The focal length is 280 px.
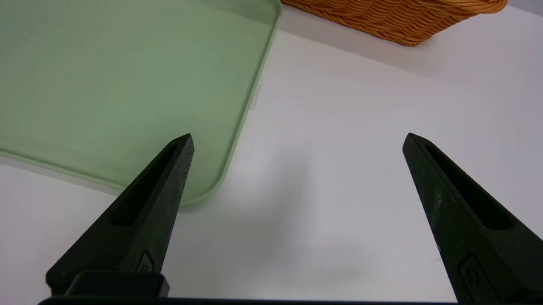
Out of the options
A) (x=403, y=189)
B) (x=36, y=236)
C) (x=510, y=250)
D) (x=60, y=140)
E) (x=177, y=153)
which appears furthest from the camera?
(x=403, y=189)

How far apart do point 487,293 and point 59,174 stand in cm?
26.3

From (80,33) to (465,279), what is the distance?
34.6cm

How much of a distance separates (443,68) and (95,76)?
386 millimetres

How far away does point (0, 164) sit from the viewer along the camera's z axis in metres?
0.207

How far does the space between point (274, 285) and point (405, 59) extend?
296mm

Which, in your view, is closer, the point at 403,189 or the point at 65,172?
the point at 65,172

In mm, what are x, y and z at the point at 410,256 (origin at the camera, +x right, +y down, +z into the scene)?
(115, 86, 230)

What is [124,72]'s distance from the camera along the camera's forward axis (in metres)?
0.258

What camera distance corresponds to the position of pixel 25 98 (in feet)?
0.758

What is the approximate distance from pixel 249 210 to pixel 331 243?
72mm

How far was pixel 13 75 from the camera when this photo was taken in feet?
0.782

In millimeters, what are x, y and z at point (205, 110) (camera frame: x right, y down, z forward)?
(-63, -41, 255)

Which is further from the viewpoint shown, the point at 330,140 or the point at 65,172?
the point at 330,140

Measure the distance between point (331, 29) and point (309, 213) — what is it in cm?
23.1

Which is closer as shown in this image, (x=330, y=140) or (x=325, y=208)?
(x=325, y=208)

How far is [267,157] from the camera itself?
0.812ft

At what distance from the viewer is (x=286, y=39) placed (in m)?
0.314

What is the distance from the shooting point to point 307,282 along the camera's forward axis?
0.208m

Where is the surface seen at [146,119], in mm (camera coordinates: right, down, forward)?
(-112, -31, 241)

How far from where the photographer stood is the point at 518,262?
0.201 feet

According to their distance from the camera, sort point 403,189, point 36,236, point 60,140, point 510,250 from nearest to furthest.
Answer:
1. point 510,250
2. point 36,236
3. point 60,140
4. point 403,189

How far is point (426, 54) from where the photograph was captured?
13.53 inches
